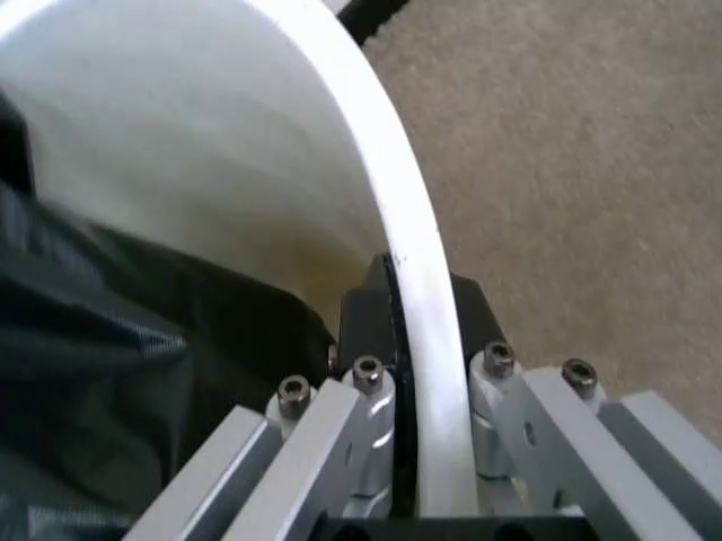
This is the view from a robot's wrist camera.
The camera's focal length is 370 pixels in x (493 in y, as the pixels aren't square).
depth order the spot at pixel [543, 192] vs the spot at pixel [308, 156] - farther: the spot at pixel [543, 192]
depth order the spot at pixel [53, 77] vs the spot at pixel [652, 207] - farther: the spot at pixel [652, 207]
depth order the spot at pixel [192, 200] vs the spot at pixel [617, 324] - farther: the spot at pixel [617, 324]
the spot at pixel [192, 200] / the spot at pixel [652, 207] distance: 374 mm
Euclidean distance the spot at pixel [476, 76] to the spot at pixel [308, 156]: 328 mm
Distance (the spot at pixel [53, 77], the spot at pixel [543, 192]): 376 mm
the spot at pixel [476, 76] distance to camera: 413 mm
